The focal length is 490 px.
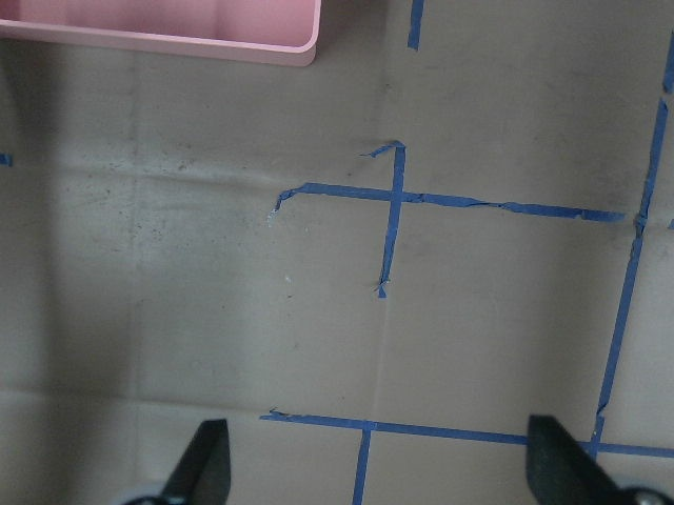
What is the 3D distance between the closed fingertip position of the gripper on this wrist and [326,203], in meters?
0.329

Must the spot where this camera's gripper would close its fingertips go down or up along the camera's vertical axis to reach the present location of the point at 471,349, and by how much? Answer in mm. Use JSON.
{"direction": "down", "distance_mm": 42}

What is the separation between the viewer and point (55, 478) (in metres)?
0.526

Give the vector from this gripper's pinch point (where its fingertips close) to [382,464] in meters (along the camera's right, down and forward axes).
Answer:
(0.031, 0.169, 0.358)

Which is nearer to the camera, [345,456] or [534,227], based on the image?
[534,227]

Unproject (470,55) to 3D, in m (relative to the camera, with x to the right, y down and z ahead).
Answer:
(0.116, -0.178, 0.446)

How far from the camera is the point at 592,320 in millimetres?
488

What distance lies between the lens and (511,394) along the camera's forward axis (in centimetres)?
50.3

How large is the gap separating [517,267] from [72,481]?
0.524 metres

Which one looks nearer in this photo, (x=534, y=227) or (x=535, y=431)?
(x=535, y=431)

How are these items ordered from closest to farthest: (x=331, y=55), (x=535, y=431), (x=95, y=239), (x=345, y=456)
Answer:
1. (x=535, y=431)
2. (x=331, y=55)
3. (x=95, y=239)
4. (x=345, y=456)

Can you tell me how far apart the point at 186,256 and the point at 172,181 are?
0.243ft

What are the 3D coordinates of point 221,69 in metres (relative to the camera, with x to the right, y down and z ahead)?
(-0.113, -0.166, 0.451)

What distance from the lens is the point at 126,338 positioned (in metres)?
0.497

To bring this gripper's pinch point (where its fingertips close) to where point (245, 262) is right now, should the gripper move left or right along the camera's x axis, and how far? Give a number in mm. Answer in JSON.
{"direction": "left", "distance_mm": 107}

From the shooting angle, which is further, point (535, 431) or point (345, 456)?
point (345, 456)

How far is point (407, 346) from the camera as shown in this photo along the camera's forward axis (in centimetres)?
49.5

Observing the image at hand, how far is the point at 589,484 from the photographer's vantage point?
0.110 meters

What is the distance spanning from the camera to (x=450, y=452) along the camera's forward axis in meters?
0.514

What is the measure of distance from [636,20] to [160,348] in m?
0.553

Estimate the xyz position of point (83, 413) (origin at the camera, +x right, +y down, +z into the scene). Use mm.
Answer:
(-274, 174, 512)

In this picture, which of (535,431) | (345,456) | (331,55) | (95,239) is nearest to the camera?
(535,431)

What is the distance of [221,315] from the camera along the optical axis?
1.612ft

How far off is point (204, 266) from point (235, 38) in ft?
0.713

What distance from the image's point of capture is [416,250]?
478 mm

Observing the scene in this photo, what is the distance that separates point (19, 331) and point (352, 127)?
39.7 cm

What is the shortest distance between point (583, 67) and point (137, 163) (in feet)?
1.403
